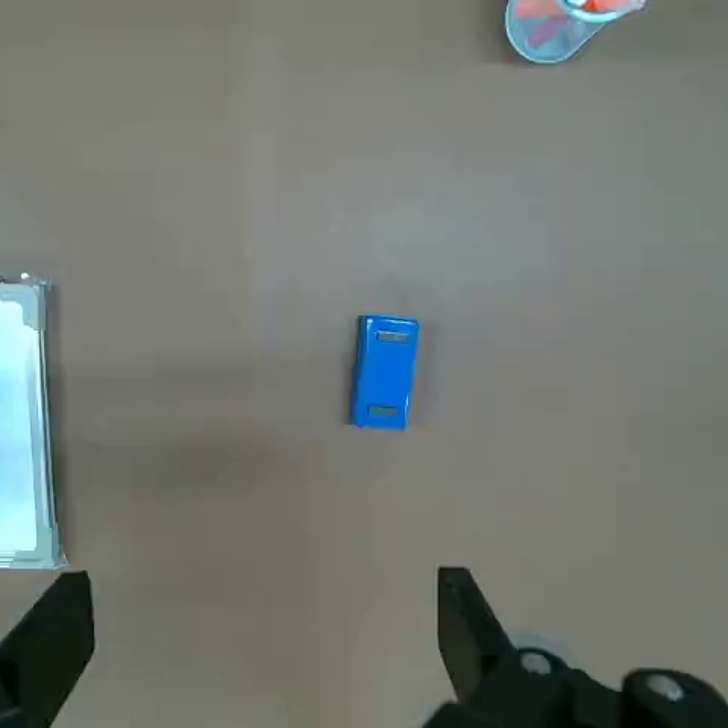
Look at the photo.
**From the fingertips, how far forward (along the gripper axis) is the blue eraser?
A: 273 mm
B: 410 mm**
B

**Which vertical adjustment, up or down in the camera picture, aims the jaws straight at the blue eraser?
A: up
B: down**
A

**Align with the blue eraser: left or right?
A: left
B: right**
B

